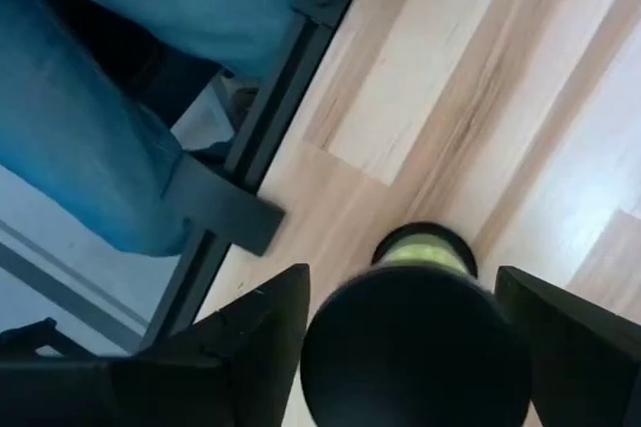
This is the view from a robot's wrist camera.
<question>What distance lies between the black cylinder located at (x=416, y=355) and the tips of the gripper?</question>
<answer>I'd put it at 38 millimetres.</answer>
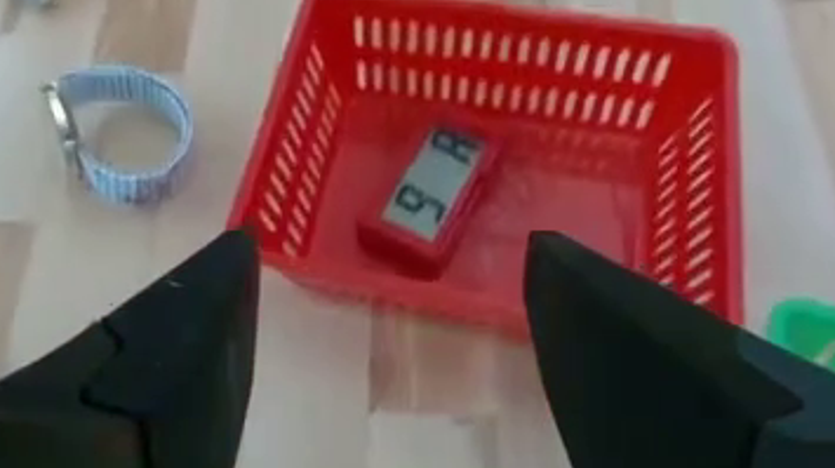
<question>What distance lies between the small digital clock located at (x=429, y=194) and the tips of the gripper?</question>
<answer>I'd put it at 181 millimetres.</answer>
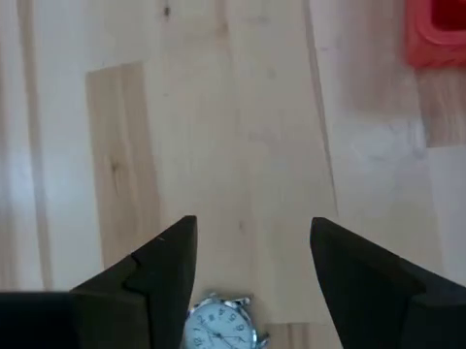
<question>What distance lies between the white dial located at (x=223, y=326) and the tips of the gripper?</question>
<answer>I'd put it at 77 millimetres.</answer>
